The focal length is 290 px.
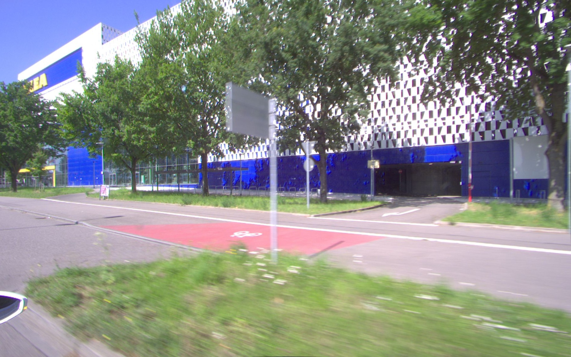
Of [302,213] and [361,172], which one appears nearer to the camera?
[302,213]

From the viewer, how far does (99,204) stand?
1959cm

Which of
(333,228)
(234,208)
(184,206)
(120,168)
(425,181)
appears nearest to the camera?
(333,228)

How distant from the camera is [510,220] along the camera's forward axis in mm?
9551

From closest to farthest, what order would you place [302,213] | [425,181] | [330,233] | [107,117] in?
[330,233]
[302,213]
[107,117]
[425,181]

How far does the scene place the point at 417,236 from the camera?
7735mm

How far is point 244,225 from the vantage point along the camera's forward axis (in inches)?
406

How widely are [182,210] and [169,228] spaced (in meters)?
5.34

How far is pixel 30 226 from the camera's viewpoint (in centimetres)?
1066

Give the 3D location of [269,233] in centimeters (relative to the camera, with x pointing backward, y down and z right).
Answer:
(-877, 143, -49)

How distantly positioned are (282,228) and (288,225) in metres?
0.75

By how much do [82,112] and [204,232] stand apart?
24129 millimetres

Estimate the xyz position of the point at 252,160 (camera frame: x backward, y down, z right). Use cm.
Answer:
(-3844, -302, -443)

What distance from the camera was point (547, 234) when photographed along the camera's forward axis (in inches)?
298

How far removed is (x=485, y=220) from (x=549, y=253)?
12.8 ft

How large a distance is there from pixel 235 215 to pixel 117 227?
4.53 m

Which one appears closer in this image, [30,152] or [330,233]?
[330,233]

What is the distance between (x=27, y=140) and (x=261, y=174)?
3579cm

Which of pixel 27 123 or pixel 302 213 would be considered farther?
pixel 27 123

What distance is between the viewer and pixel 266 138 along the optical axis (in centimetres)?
498

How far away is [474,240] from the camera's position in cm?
704

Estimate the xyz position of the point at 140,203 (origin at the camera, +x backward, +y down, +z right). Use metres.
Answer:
(-19.48, 1.27, -9.71)

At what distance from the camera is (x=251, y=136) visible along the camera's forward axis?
4.69 meters
